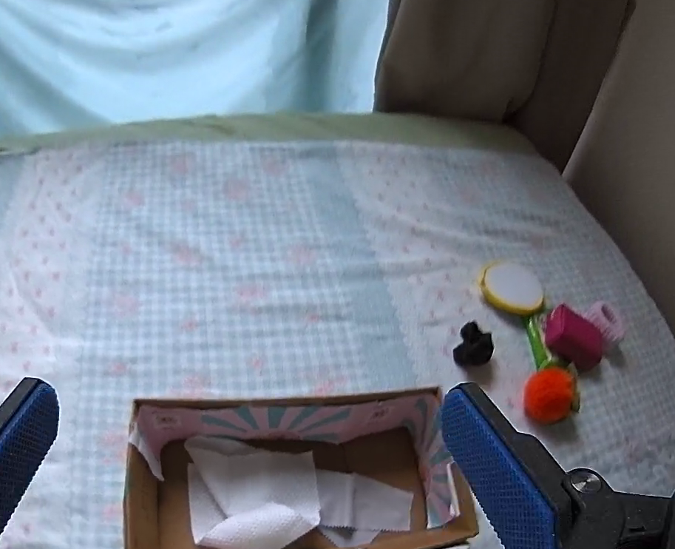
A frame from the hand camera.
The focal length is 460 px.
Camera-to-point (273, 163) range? Point (273, 163) sits about 80.2cm away.
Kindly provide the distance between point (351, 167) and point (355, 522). roughly 60.1cm
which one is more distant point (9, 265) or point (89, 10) That's point (89, 10).
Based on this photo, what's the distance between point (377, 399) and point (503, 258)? Roughly 41.0cm in a straight line.
